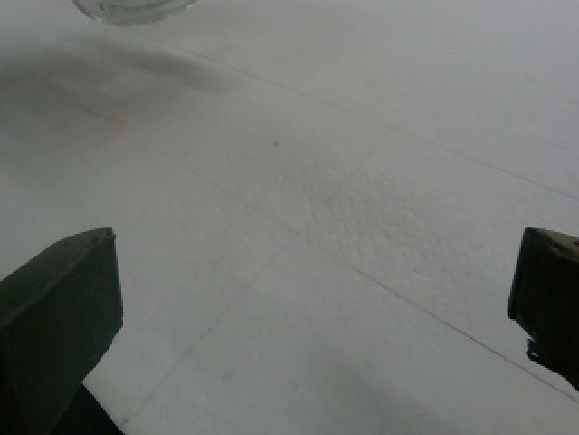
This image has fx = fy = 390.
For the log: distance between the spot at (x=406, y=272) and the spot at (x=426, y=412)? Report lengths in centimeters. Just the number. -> 5.8
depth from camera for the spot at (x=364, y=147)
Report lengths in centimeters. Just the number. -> 23.0
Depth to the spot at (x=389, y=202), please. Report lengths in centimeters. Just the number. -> 20.5
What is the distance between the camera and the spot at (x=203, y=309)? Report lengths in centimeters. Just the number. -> 17.8
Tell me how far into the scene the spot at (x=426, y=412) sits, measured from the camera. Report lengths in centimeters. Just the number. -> 14.6
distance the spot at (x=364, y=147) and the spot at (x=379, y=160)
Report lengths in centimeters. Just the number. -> 1.3
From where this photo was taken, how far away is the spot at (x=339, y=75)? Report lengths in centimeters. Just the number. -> 27.5
